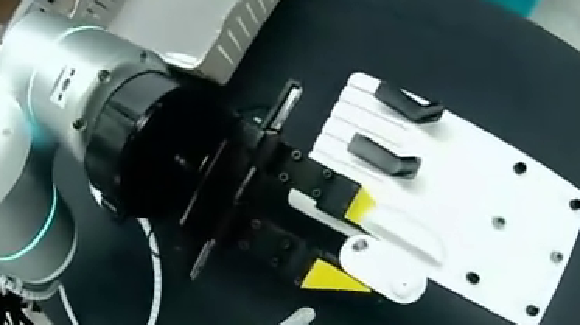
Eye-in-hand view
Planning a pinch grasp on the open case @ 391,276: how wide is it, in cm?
2.4 centimeters
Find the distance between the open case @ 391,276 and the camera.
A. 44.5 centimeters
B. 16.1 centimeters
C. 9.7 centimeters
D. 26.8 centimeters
B
